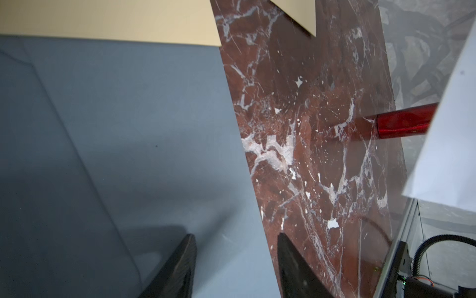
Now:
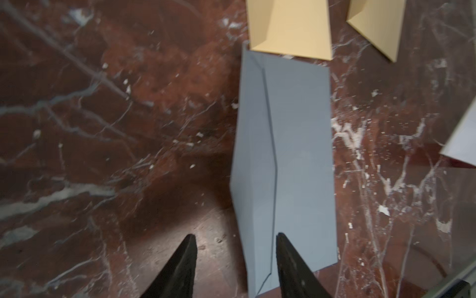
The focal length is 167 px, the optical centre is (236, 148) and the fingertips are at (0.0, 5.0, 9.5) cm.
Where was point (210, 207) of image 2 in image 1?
out of view
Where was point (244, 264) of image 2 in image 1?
out of view
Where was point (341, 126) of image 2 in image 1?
[262, 143]
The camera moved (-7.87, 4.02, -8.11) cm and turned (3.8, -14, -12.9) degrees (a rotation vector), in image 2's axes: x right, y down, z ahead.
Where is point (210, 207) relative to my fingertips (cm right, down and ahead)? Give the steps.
In image 1: out of view, so can't triangulate
Depth by eye ≈ 14.6 cm
Right of the camera ≈ -2.3 cm
Down from the camera ≈ 4.9 cm
Offset = (right, down, depth) - fingertips = (-2.3, 4.9, 14.6) - (0.0, 5.0, 9.5) = (-2.3, -0.1, 5.1) cm
Is that point where the fingertips would close? no
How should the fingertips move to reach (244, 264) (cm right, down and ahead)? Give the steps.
In image 1: out of view, so can't triangulate
Depth by eye ≈ 15.6 cm
Right of the camera ≈ 0.7 cm
Down from the camera ≈ 10.2 cm
Offset = (right, down, depth) - fingertips = (0.7, 10.2, 15.6) - (0.0, 5.0, 9.5) = (0.7, 5.2, 6.1) cm
Is that point where the fingertips would close? no
